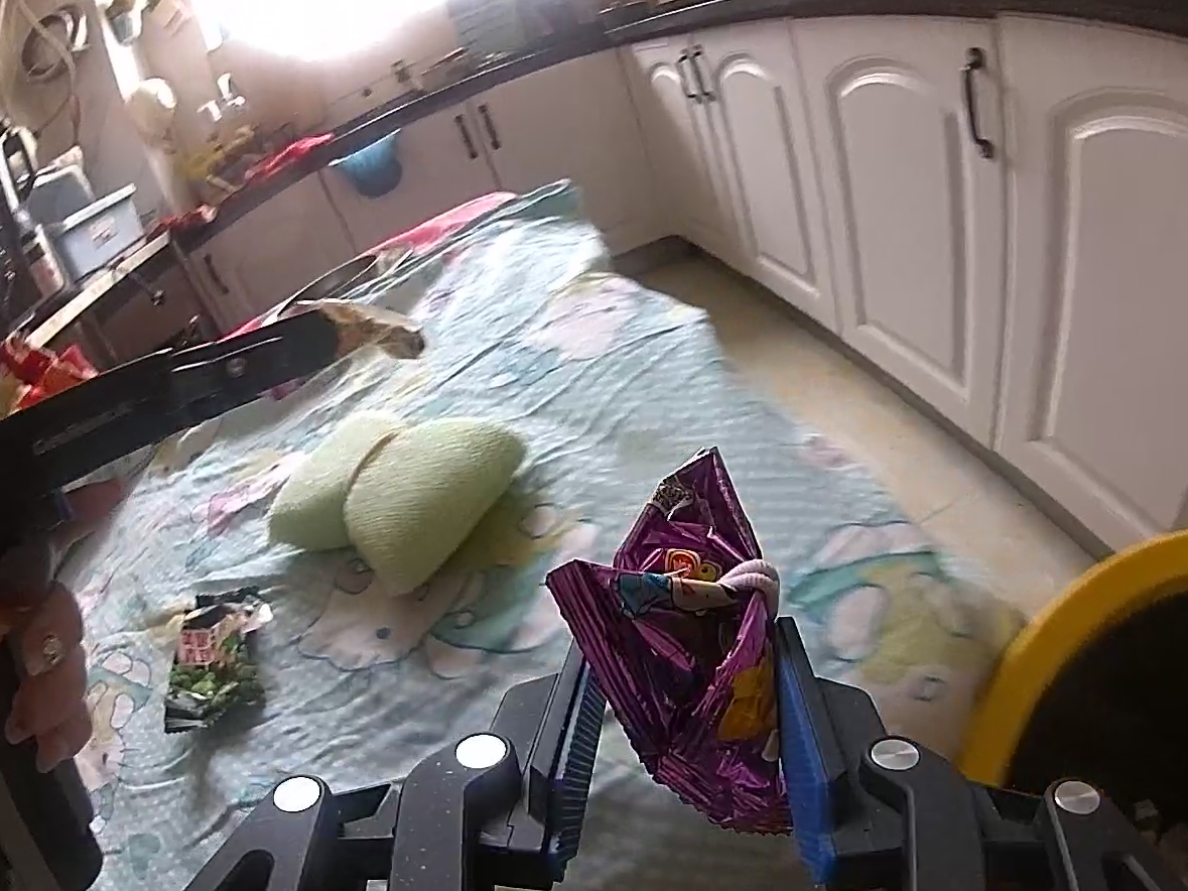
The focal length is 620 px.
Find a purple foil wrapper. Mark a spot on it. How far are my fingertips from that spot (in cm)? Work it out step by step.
Where the fingertips would meet: pixel (691, 654), depth ≈ 12.9 cm
Purple foil wrapper: pixel (678, 651), depth ≈ 11.0 cm
Ahead = object depth - fingertip depth = 11.0 - 12.9 = -1.9 cm
Right of the fingertips ≈ -0.3 cm
Down from the fingertips ≈ -0.6 cm
Straight-line distance = √(ahead² + right² + down²) = √((-1.9)² + (-0.3)² + (-0.6)²) = 2.0 cm
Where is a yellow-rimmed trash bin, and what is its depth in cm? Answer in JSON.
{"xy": [1165, 660], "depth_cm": 22.3}
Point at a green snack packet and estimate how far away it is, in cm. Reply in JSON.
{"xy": [214, 669], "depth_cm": 20.5}
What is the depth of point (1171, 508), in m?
0.524
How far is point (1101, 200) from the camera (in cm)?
44.6
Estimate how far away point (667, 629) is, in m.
0.112
